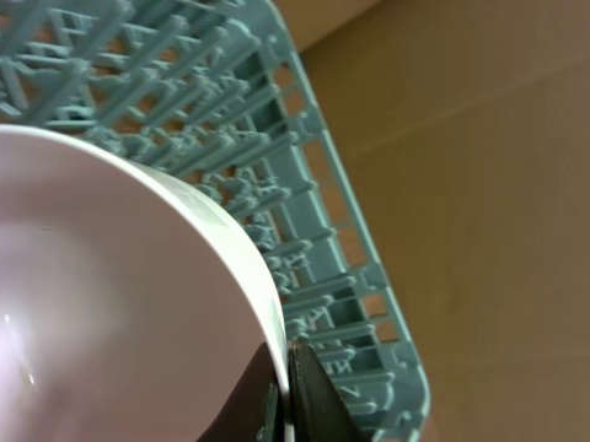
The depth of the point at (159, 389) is 14.2 centimetres.
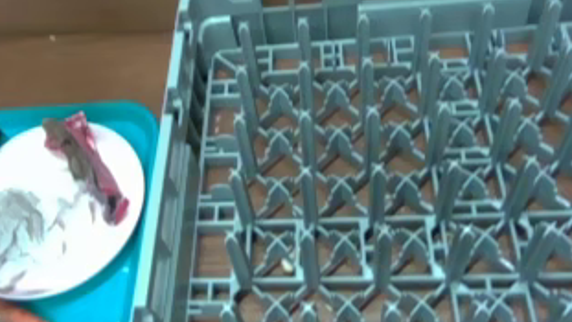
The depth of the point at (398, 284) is 47.0 centimetres.
